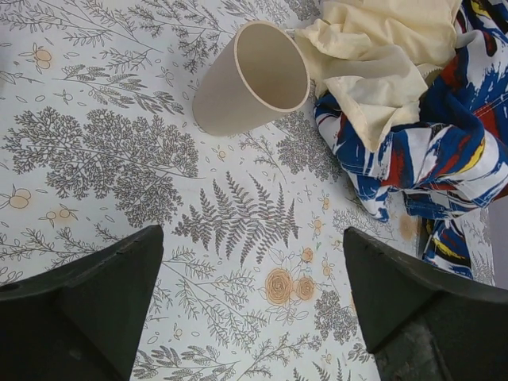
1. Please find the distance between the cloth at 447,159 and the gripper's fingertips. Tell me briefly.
The gap from the gripper tips to the cloth at 447,159 is around 0.289 m.
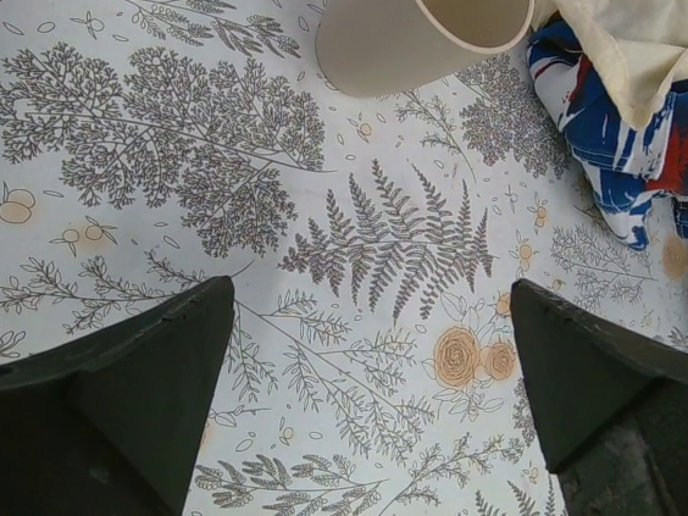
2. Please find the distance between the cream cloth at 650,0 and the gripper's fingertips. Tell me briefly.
The gap from the gripper tips to the cream cloth at 650,0 is around 0.278 m.
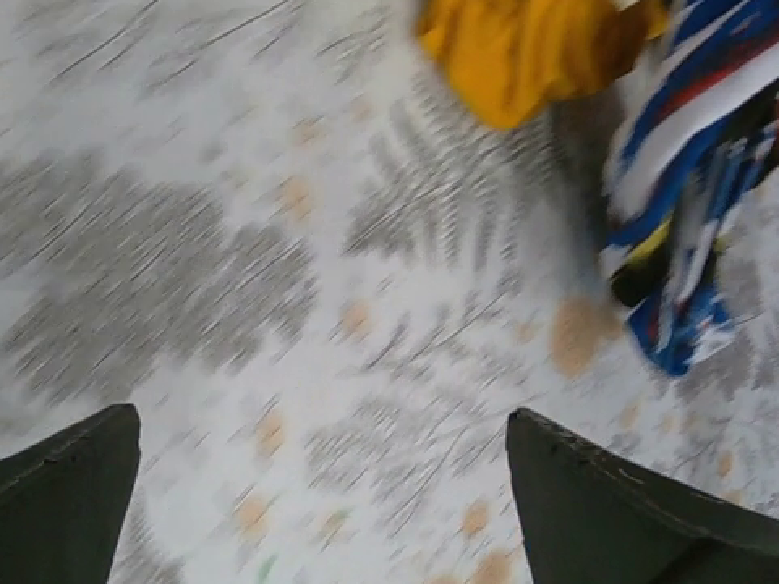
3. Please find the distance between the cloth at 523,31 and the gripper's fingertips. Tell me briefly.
The gap from the gripper tips to the cloth at 523,31 is around 0.214 m.
